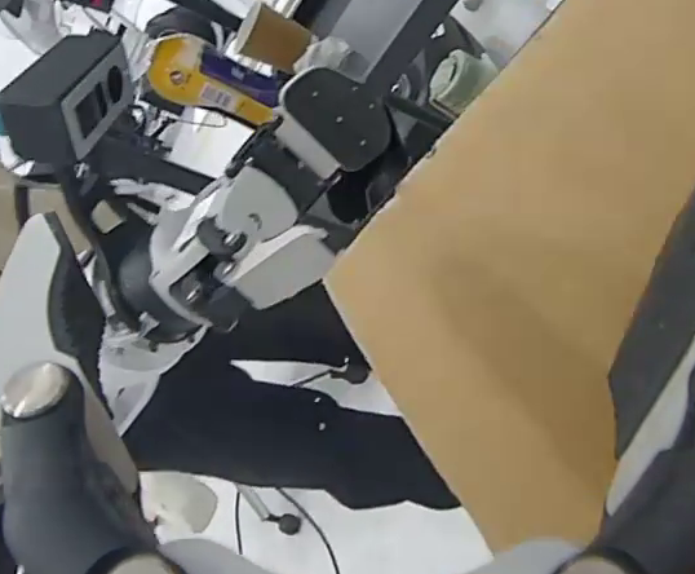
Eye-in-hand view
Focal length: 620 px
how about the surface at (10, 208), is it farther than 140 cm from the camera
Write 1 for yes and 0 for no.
0
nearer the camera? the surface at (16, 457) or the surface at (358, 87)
That's the surface at (16, 457).
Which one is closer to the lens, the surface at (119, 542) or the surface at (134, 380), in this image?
The surface at (119, 542) is the nearer one.
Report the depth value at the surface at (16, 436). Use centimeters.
About 8 cm from the camera.
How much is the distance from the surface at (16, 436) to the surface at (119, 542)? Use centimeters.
Best guess: 2 cm.
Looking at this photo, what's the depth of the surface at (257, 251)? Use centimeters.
Somewhere near 25 cm.
